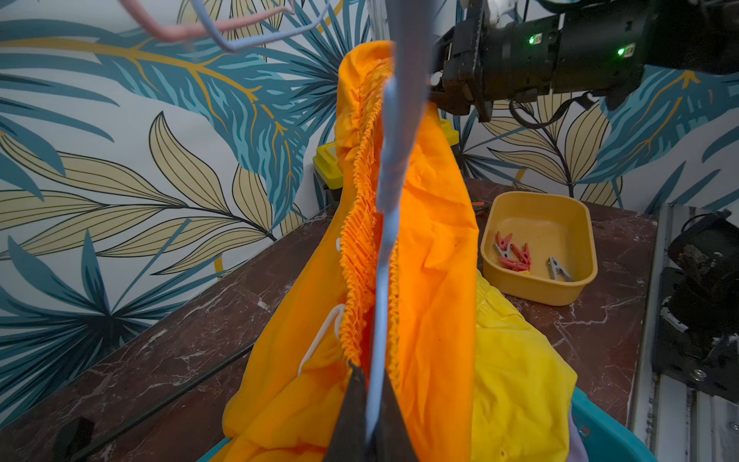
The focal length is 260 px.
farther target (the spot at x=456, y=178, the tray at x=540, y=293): tray at x=540, y=293
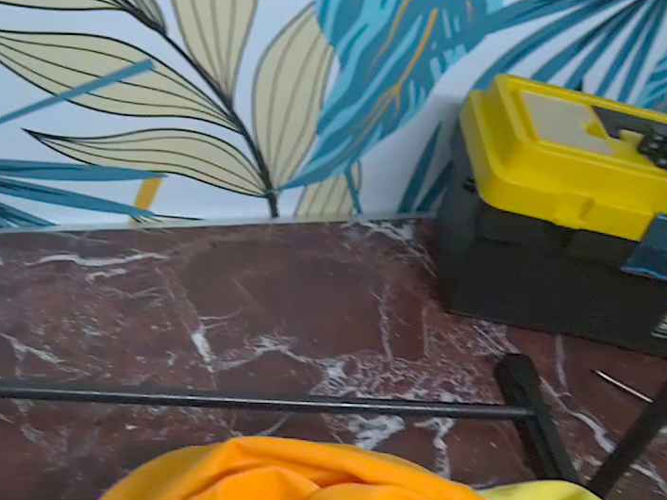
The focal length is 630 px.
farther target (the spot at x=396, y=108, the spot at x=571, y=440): spot at x=396, y=108
